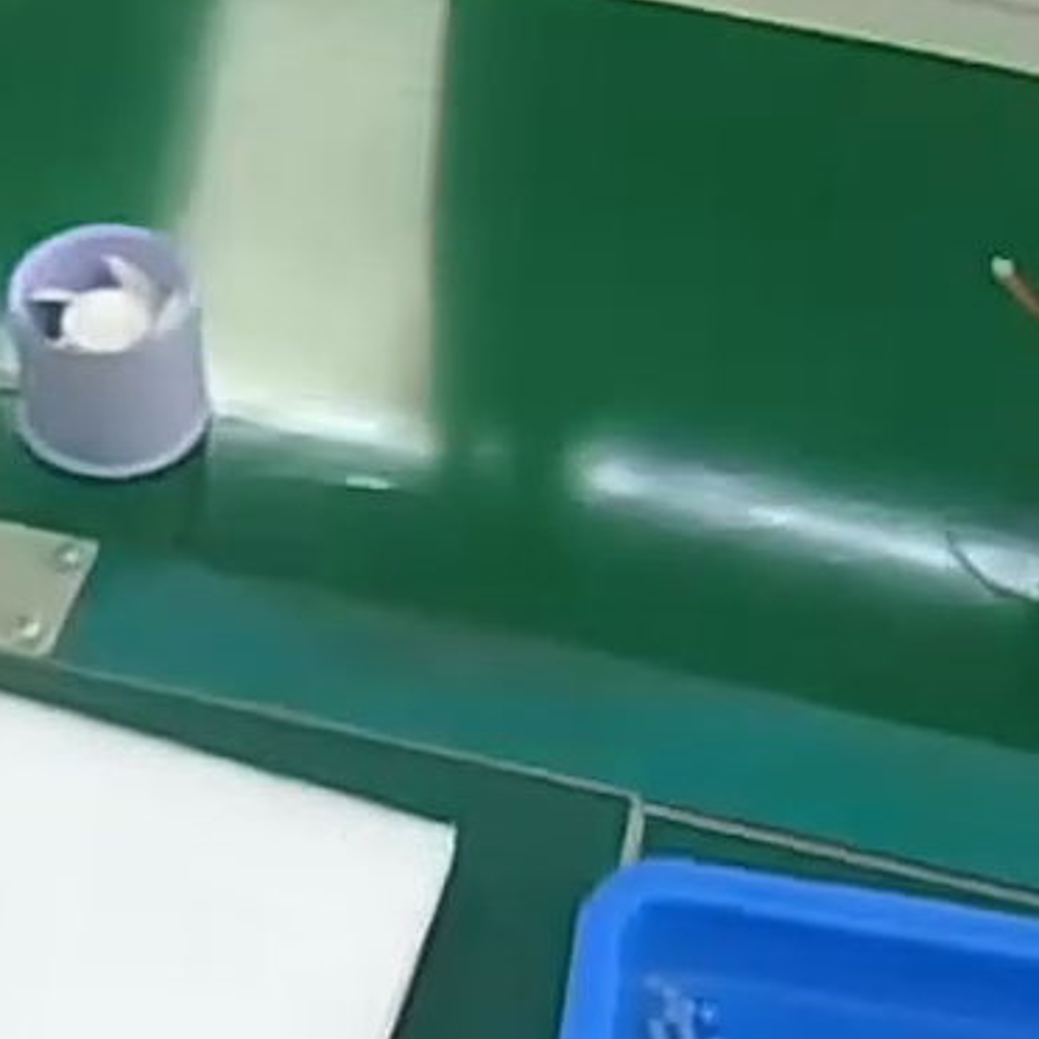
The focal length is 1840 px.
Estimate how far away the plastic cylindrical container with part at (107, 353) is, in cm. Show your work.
Endpoints: (107, 224), (107, 481)
Actual size ≈ 7.5 cm
Apparent size = 481 - 224 = 257 px
Depth = focal length · actual size / apparent size = 1840 · 7.5 / 257 = 53.7 cm
